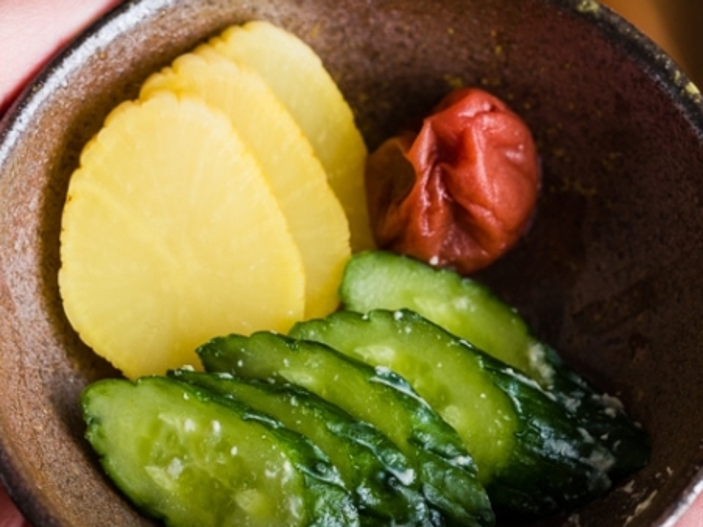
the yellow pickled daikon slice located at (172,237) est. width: 3.4 cm
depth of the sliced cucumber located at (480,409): 23.5 cm
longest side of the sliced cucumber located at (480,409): 4.7 cm
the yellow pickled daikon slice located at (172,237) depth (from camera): 24.5 cm
